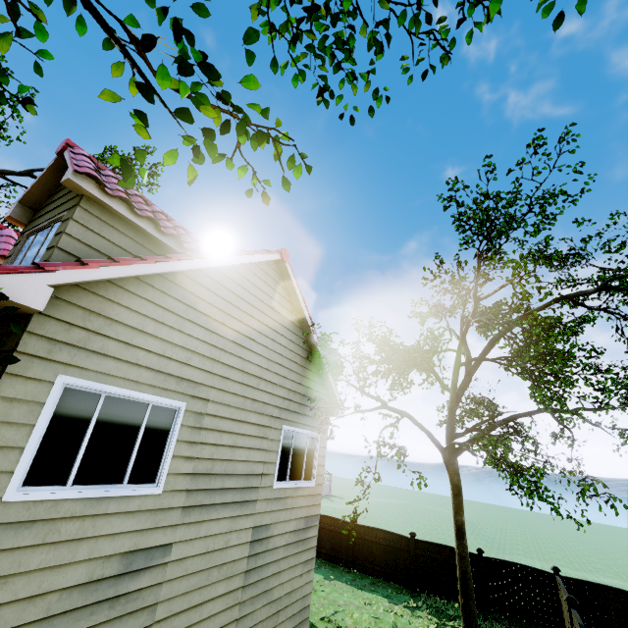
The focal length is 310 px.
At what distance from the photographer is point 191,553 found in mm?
5312

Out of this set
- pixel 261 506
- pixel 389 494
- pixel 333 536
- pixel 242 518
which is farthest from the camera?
pixel 389 494

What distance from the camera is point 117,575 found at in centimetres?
431

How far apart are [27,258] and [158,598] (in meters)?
5.66

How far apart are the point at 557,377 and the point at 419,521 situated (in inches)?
1039

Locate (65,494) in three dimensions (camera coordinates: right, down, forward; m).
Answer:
(-3.08, 2.23, 3.88)

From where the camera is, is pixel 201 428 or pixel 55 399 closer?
pixel 55 399

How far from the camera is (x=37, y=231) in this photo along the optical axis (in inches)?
211

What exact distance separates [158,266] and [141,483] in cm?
333

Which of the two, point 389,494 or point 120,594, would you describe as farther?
point 389,494

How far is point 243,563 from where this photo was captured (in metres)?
6.30

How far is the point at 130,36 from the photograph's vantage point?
2697 mm

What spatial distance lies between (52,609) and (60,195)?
19.4 ft

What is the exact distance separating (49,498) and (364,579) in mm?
14939

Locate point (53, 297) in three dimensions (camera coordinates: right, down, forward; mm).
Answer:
(-3301, -205, 3979)

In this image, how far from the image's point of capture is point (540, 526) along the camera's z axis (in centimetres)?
3978

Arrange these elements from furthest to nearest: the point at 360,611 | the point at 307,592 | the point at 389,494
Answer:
the point at 389,494
the point at 360,611
the point at 307,592

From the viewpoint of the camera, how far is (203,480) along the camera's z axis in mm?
5660

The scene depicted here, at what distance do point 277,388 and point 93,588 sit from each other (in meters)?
4.53

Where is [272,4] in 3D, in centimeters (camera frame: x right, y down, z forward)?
(-45, -335, 340)

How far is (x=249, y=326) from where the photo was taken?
711 cm

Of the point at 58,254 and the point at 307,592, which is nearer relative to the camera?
the point at 58,254

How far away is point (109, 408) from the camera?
14.6 ft
